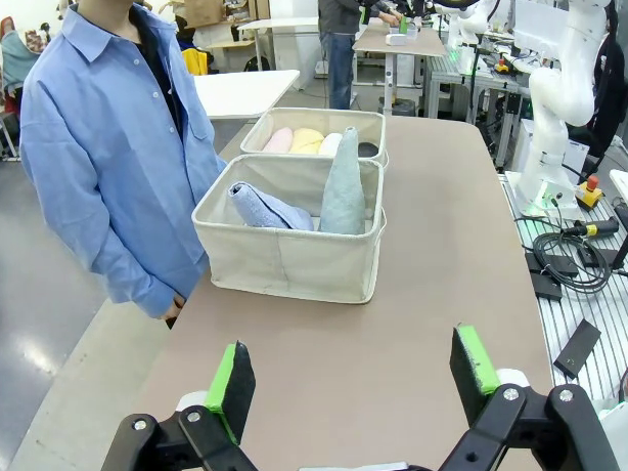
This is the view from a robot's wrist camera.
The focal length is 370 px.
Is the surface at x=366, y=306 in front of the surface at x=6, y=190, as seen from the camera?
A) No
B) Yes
B)
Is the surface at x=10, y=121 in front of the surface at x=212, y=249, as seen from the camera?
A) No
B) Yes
A)
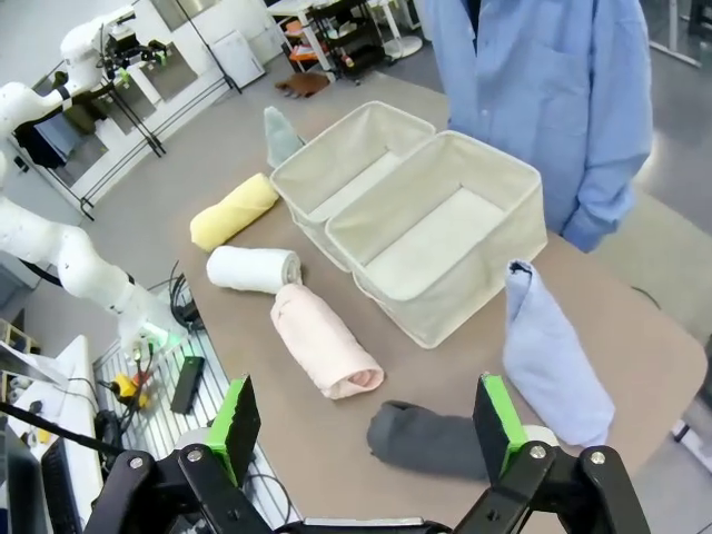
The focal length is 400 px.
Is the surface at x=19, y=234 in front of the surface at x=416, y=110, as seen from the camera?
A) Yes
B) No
A)
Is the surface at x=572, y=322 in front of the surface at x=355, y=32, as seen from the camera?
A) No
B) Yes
B)
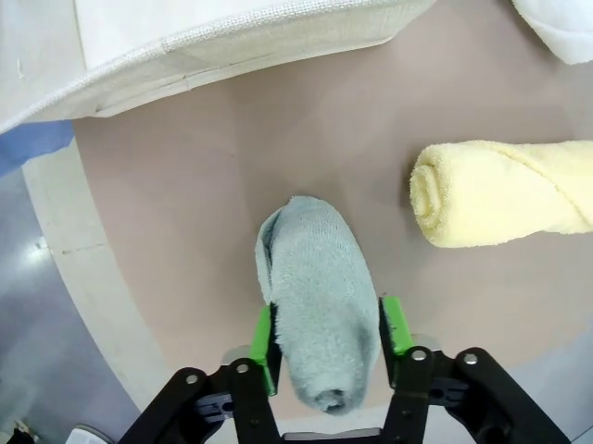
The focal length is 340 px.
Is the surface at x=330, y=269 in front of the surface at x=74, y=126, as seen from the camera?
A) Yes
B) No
A)
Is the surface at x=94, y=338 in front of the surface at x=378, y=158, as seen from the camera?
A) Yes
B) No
B)
